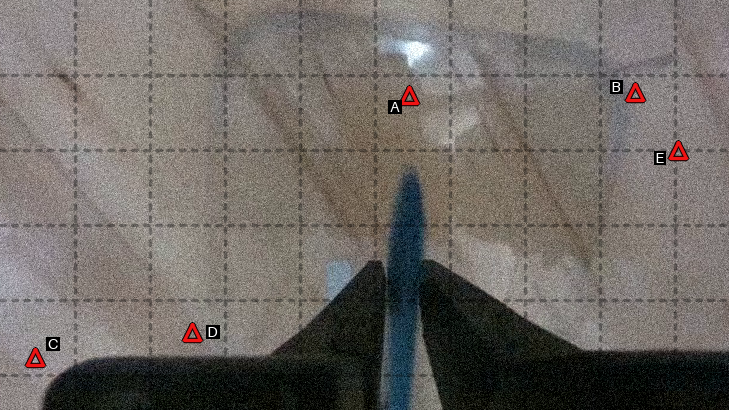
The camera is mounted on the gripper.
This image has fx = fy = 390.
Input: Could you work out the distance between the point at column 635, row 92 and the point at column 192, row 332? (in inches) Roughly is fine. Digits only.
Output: 8
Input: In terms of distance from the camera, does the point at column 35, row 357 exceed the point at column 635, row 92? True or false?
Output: true
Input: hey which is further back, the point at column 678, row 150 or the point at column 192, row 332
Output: point at column 192, row 332
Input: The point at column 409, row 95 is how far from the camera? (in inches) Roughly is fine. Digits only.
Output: 5
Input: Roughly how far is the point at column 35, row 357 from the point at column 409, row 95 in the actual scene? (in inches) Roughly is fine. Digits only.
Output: 8
